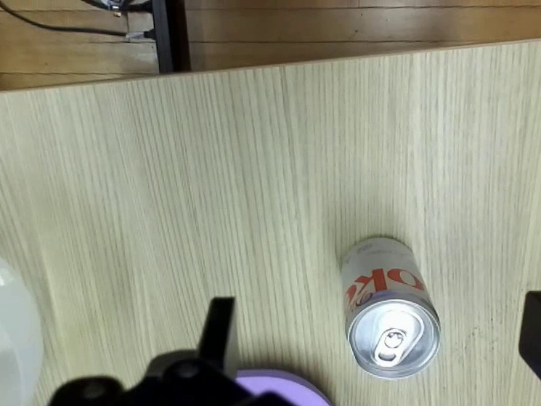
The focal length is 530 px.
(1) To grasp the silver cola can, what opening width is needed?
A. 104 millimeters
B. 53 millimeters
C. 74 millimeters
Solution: B.
